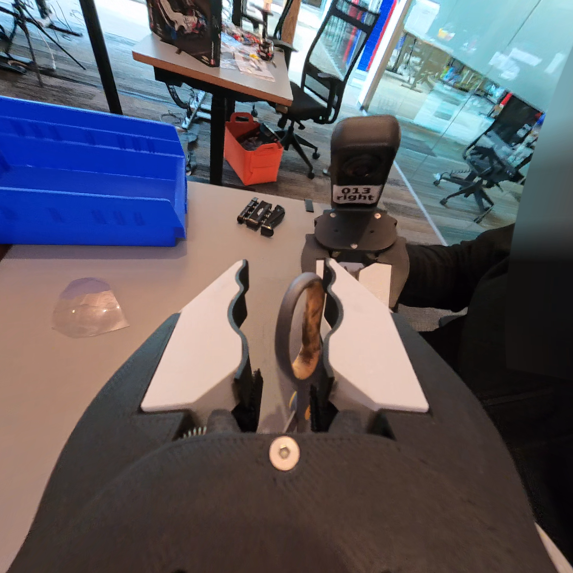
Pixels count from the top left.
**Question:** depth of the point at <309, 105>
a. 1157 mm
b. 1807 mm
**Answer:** b

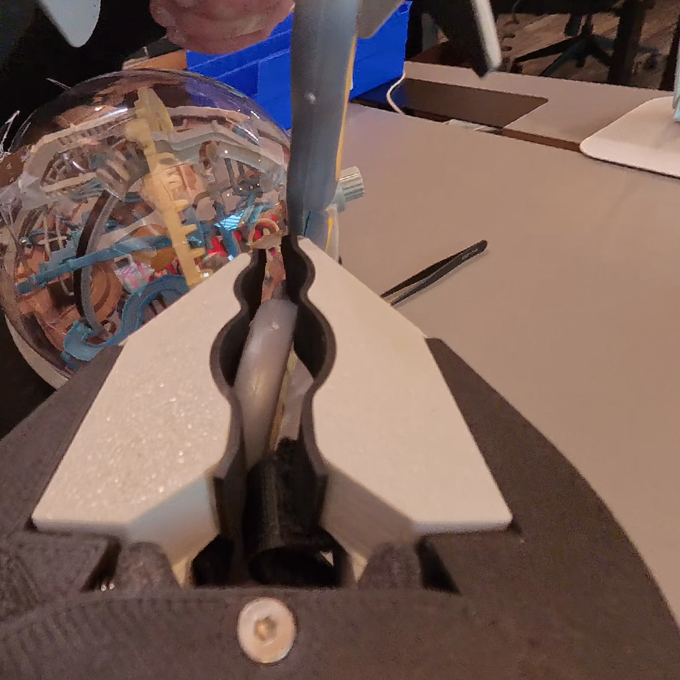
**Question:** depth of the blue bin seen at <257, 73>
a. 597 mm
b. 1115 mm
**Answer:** a

